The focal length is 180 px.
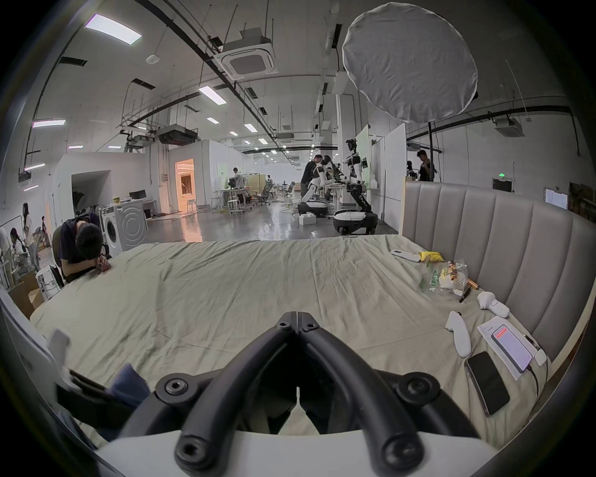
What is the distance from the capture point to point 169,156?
19.231 ft

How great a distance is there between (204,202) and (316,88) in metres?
6.274

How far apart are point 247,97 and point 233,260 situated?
7067mm

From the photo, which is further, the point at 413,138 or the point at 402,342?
the point at 413,138

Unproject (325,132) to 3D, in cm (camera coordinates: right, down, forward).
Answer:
(115.1, -445.3, 645.8)

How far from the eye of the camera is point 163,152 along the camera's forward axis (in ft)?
17.934

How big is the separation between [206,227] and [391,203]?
4.099 meters

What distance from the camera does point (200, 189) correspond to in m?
6.355

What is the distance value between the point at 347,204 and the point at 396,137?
278.6 cm

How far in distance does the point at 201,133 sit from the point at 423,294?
859.0cm

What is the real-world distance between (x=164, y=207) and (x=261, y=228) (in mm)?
5433

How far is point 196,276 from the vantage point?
2.014 ft

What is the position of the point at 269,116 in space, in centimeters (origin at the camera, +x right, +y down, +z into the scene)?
(-128.5, -540.0, 655.6)

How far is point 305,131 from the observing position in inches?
267.98

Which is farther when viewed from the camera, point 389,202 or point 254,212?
point 254,212

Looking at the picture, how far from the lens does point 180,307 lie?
427mm

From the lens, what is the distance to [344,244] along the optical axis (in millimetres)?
915

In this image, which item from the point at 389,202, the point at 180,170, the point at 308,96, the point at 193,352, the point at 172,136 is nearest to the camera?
the point at 193,352

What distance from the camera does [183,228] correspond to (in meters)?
3.947

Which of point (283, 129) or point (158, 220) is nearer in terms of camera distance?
point (158, 220)

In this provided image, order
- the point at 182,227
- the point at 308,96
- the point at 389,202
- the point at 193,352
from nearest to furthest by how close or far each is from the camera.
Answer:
1. the point at 193,352
2. the point at 389,202
3. the point at 182,227
4. the point at 308,96

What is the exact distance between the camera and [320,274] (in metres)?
0.632

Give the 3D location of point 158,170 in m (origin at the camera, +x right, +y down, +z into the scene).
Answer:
(-5.706, -2.782, 5.373)
